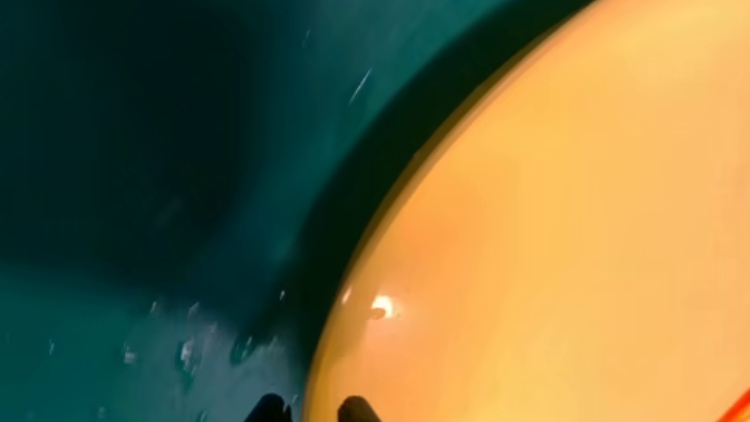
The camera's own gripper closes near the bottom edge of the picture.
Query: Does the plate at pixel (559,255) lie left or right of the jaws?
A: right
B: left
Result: A
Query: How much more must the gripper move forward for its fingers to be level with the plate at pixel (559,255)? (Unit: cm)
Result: 2cm
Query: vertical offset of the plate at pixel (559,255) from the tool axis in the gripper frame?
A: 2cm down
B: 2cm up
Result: B
